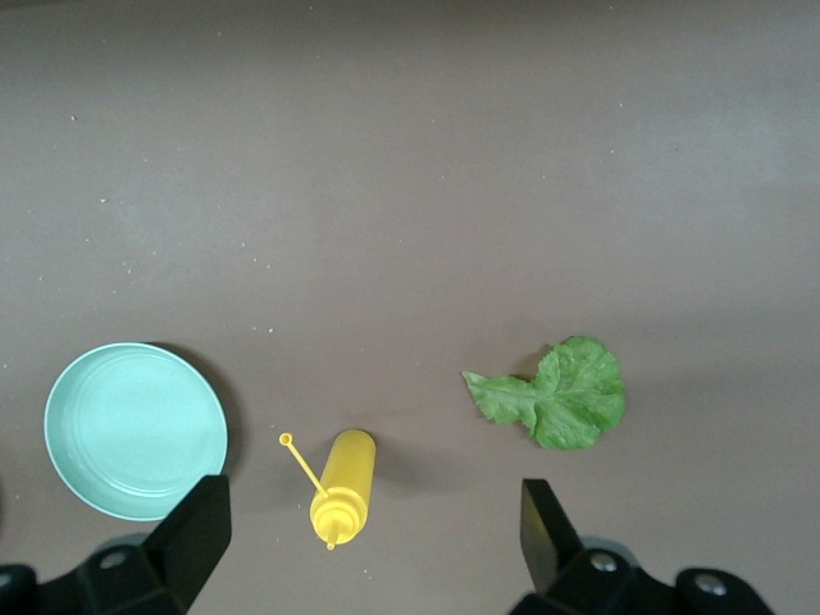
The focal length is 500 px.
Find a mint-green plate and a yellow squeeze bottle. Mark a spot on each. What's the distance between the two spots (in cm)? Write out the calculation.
Mint-green plate: pixel (135, 419), depth ≈ 54.6 cm
Yellow squeeze bottle: pixel (340, 502), depth ≈ 39.7 cm
Offset across the image ≈ 25.2 cm
Depth offset = 54.6 - 39.7 = 14.9 cm
Total distance = √(offset across the image² + depth offset²) = √(25.2² + 14.9²) = 29.3 cm
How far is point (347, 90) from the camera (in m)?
0.499
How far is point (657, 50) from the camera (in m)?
0.485
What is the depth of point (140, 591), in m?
0.096
